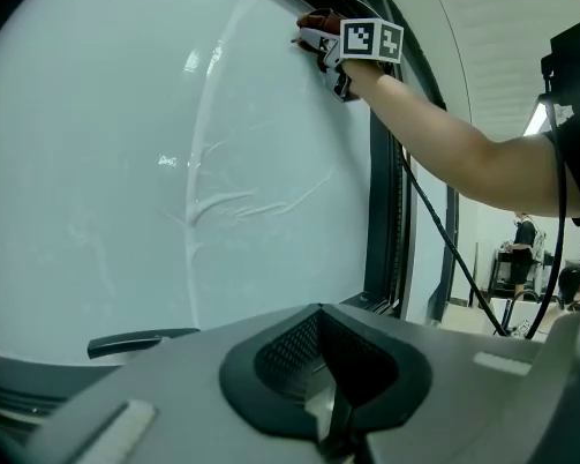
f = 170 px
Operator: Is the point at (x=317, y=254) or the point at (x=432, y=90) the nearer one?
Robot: the point at (x=317, y=254)
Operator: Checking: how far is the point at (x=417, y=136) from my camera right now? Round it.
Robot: 21 centimeters
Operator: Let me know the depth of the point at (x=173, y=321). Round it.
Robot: 19 centimeters
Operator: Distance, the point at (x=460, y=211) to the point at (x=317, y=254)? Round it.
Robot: 285 centimeters
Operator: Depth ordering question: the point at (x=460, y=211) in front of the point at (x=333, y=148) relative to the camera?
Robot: no
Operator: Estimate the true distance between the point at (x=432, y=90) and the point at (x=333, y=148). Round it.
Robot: 203 centimeters
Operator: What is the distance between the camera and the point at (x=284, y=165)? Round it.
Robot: 27 centimeters
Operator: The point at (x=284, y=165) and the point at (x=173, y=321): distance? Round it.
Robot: 27 centimeters
